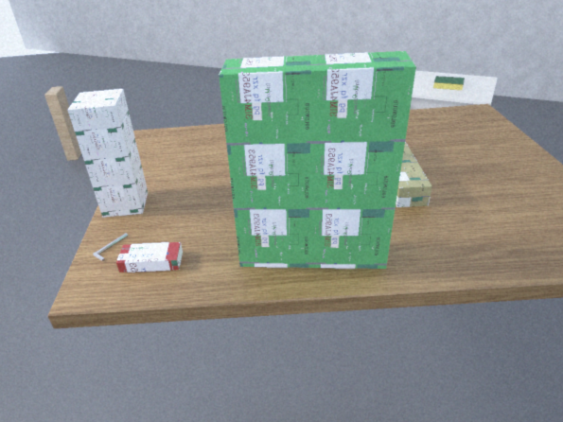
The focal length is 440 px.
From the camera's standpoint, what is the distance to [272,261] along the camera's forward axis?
633 millimetres

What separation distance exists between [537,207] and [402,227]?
0.225 metres

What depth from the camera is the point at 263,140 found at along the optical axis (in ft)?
1.713

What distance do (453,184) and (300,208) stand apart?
362 millimetres

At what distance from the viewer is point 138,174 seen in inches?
29.67

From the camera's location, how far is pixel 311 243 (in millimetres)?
611

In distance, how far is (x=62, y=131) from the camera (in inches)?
99.00

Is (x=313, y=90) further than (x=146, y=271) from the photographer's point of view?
No

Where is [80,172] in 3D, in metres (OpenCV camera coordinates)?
(-1.175, -0.225, 2.498)

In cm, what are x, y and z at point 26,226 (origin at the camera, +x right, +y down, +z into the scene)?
(-125.8, 7.7, 207.7)

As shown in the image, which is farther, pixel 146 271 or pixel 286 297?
pixel 146 271

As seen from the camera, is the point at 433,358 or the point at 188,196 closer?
the point at 188,196

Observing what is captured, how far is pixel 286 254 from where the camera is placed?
0.625 metres

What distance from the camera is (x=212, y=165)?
0.893m

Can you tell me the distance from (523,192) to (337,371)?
858 millimetres

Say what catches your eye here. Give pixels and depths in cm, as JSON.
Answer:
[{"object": "box", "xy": [316, 156], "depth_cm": 53.3}]

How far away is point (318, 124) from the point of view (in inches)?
20.03

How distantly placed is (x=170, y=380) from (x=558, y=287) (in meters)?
1.141
